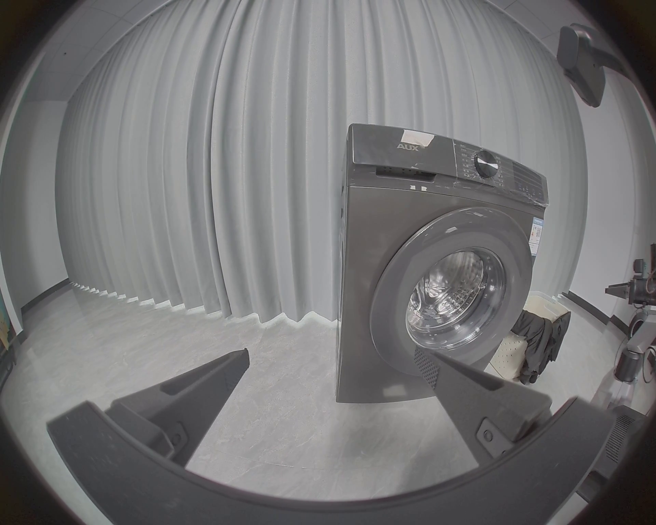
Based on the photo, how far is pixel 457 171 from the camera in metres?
0.282

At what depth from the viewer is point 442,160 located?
0.921 ft

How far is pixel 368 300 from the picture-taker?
393mm

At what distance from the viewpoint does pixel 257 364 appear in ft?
2.354

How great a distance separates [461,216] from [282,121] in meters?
0.829

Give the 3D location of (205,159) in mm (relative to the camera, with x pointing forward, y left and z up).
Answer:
(694, 604, 507)

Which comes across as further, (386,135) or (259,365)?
(259,365)

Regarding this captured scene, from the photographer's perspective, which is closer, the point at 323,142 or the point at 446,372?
the point at 446,372

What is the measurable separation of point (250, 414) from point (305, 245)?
31.14 inches

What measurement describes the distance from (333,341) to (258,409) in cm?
48.9

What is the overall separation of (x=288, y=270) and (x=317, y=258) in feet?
0.556

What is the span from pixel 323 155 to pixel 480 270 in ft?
2.562

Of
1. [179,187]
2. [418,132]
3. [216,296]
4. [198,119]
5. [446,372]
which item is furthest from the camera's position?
[216,296]

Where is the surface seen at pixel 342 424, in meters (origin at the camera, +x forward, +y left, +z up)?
(0.479, -0.052, -0.561)

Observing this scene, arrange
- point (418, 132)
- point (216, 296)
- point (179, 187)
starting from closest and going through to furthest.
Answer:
point (418, 132) → point (179, 187) → point (216, 296)

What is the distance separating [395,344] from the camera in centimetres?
40.6

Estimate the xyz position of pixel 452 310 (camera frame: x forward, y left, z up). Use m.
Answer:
(0.533, -0.439, -0.172)

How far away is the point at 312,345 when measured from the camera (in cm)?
85.7

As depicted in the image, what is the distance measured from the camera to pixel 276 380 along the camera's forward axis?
64.8 cm

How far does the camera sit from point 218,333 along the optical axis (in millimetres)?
880

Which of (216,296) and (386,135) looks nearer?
(386,135)

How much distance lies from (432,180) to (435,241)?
120mm

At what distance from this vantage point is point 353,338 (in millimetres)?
432
